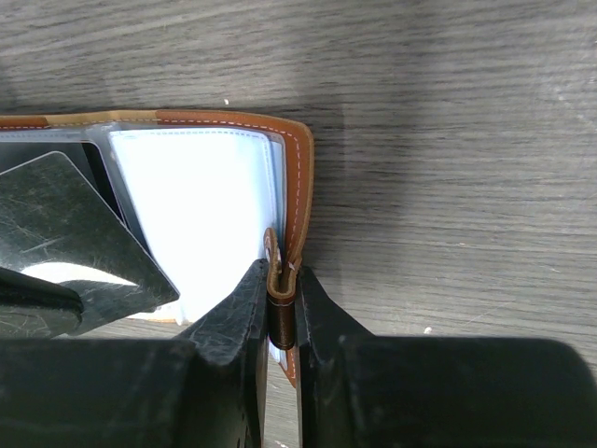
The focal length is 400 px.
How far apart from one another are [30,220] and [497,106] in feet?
0.516

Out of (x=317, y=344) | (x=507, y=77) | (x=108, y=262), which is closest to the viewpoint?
(x=317, y=344)

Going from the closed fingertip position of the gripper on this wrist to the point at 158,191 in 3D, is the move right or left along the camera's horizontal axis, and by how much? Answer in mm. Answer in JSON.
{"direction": "left", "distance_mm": 45}

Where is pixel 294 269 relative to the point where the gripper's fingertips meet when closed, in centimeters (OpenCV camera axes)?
(0.5, -0.3, -2.4)

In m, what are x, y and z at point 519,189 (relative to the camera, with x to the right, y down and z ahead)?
(0.061, -0.009, 0.112)

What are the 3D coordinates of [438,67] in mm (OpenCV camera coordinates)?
(35, -39, 102)

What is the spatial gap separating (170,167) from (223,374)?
101mm

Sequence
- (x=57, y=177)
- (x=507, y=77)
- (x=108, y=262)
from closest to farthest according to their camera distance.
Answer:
(x=507, y=77)
(x=57, y=177)
(x=108, y=262)

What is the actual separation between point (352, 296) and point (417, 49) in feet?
0.293

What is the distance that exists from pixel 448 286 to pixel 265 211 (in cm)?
6.7

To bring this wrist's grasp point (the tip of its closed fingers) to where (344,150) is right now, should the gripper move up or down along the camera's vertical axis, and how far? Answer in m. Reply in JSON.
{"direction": "up", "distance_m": 0.039}

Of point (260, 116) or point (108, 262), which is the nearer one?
point (260, 116)

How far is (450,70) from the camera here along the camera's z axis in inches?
3.98

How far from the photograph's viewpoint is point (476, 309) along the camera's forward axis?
139 millimetres

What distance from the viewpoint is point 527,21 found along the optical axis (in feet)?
0.298

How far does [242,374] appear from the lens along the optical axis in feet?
0.231

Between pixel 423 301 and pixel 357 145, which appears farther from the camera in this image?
pixel 423 301

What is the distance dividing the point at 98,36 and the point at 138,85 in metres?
0.018

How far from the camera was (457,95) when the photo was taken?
0.104 metres

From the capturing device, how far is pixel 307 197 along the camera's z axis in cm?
12.3

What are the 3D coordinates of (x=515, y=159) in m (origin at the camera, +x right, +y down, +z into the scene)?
(0.058, -0.017, 0.108)

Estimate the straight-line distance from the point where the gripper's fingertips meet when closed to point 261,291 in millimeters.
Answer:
38

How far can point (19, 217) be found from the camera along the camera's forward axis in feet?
0.469

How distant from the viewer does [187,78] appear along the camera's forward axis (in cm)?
12.4

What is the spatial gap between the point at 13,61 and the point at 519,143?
16.8 cm

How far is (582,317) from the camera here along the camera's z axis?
12.8cm
